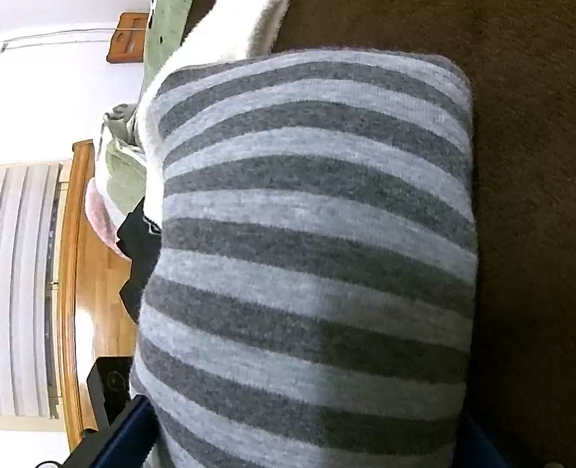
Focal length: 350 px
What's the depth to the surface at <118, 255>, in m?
1.343 m
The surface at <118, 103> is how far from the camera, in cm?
166.6 cm
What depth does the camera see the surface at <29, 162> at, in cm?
137.1 cm
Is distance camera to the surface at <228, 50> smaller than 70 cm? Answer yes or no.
yes
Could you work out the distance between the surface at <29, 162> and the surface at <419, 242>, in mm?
1877 mm
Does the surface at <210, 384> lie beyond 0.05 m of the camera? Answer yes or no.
yes
